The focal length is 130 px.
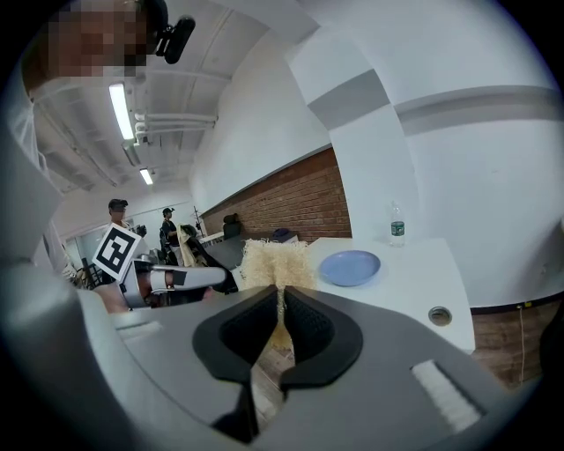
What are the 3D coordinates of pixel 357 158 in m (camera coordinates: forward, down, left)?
(0.666, -0.345, -0.438)

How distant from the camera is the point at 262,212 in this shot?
1.817m

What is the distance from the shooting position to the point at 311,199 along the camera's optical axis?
120.2cm

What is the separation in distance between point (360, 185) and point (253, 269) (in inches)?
31.48

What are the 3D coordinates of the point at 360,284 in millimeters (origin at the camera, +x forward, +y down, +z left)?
(401, 232, -281)

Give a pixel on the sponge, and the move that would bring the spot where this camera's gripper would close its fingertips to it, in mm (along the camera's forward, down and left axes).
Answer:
(274, 264), offset (6, -13, -1)

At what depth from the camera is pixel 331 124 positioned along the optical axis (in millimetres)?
685

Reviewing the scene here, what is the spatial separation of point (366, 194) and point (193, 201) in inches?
216.09

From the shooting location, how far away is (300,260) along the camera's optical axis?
0.114m

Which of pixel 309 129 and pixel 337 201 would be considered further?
pixel 337 201

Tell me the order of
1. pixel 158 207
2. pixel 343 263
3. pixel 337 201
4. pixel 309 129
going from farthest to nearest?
pixel 158 207 > pixel 337 201 > pixel 309 129 > pixel 343 263

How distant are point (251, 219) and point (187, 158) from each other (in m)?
3.234

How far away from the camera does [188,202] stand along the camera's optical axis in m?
4.411

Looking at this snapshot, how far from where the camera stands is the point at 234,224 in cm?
236.3

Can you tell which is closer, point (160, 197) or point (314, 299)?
point (314, 299)

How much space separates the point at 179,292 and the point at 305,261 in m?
0.179

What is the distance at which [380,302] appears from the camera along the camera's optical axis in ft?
0.986

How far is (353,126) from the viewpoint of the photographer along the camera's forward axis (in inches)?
24.20
